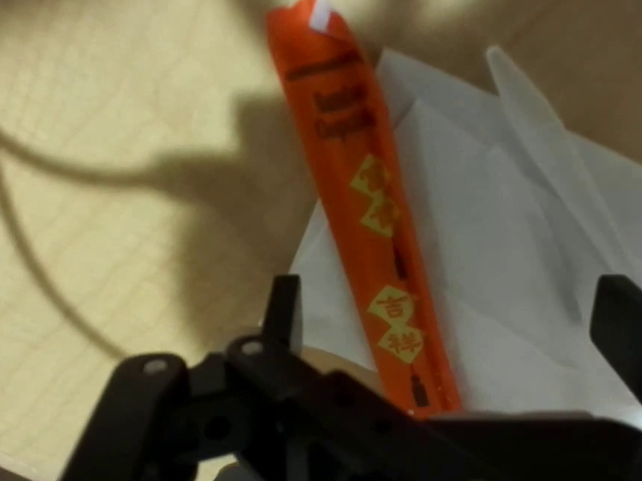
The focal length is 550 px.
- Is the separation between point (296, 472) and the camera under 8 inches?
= Yes
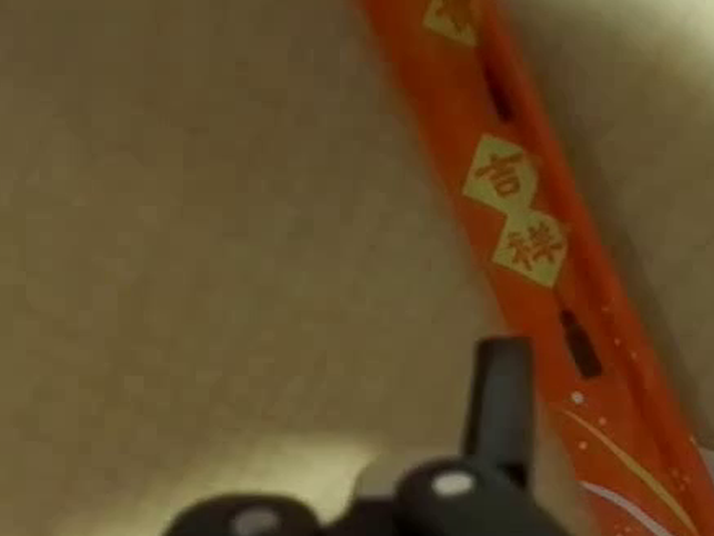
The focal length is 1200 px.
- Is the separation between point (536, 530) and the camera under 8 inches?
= Yes
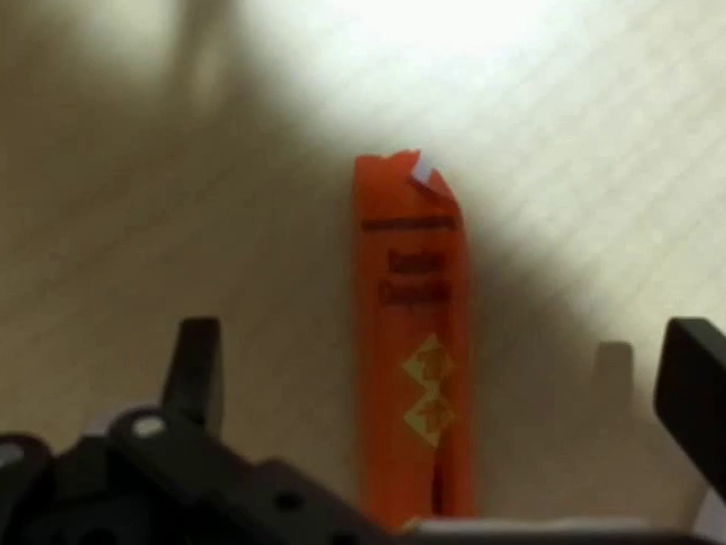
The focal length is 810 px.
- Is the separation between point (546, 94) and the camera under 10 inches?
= Yes
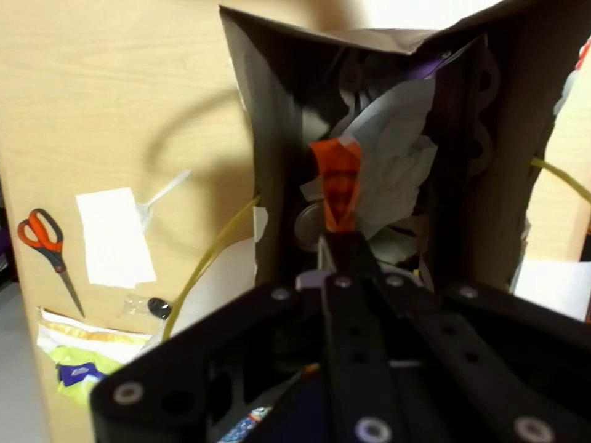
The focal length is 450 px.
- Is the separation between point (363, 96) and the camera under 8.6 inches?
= No
